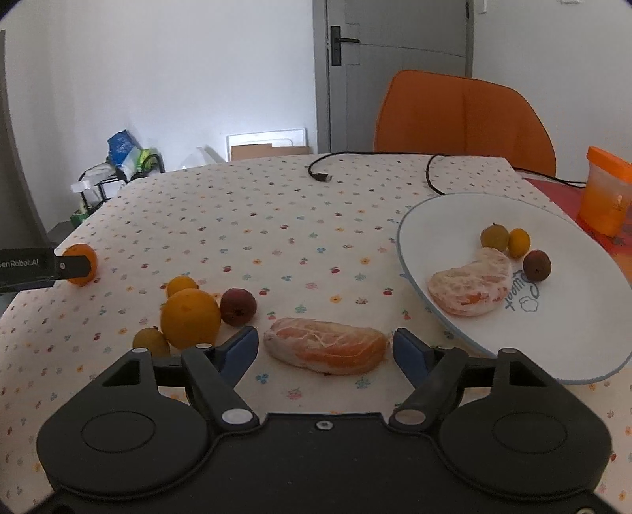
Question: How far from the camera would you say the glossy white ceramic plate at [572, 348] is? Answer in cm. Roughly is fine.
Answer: That's 14 cm.

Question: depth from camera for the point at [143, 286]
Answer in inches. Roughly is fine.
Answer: I'd estimate 9 in.

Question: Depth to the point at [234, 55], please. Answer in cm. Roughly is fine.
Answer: It's 126 cm away.

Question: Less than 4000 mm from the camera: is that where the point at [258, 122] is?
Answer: Yes.

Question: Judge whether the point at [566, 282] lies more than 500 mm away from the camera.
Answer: No.

